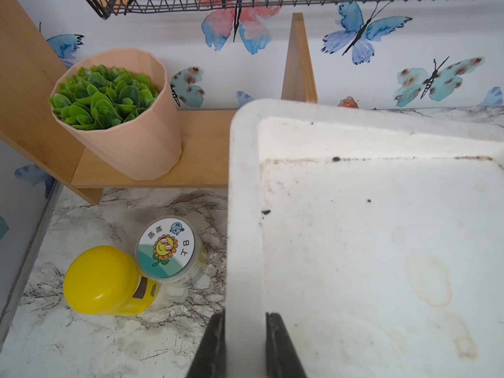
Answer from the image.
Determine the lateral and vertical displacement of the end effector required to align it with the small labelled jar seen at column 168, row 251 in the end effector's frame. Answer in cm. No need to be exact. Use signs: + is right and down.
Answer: -10, 10
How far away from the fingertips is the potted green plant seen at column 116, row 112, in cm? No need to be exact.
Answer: 24
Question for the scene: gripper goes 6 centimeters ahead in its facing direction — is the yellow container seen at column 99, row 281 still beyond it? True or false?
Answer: true
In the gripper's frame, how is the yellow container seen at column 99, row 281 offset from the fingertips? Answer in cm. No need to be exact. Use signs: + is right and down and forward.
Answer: -16, 10, 12
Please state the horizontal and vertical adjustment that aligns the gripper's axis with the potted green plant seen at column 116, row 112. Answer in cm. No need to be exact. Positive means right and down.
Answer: -14, -6
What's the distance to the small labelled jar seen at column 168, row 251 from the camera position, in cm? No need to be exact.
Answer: 28
